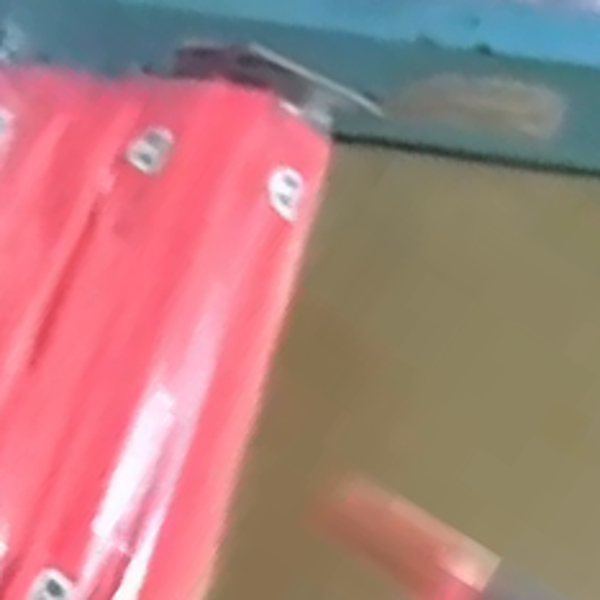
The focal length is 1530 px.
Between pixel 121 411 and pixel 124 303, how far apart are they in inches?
1.53

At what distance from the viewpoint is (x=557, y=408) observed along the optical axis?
66.9 centimetres

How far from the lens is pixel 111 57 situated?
1.932ft

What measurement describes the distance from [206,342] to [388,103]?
0.444 feet

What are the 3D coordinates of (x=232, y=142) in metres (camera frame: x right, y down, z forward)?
(-0.025, -0.057, 0.551)

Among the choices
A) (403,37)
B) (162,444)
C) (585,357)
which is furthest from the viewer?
(585,357)

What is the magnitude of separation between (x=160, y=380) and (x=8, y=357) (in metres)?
0.053

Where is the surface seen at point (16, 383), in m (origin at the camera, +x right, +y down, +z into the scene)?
(-0.095, 0.028, 0.505)

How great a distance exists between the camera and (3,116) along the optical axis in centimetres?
56.4

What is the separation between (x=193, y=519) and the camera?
0.501 meters

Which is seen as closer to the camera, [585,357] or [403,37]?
[403,37]

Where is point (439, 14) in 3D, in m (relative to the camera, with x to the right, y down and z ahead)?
(0.050, -0.103, 0.555)

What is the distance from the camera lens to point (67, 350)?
0.510 metres

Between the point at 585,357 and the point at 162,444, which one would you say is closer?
the point at 162,444

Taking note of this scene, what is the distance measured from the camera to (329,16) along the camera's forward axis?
0.568 meters

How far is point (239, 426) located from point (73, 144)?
0.122 m

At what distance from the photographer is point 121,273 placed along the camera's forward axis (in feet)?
1.710

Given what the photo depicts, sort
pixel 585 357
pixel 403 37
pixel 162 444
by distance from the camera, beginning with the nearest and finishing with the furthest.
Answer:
pixel 162 444, pixel 403 37, pixel 585 357

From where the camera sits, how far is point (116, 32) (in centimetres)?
58.4

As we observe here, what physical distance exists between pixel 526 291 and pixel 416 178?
0.226 feet

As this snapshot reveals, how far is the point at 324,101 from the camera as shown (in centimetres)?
60.5

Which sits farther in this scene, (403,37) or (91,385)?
(403,37)

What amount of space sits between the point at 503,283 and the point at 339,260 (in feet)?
0.237
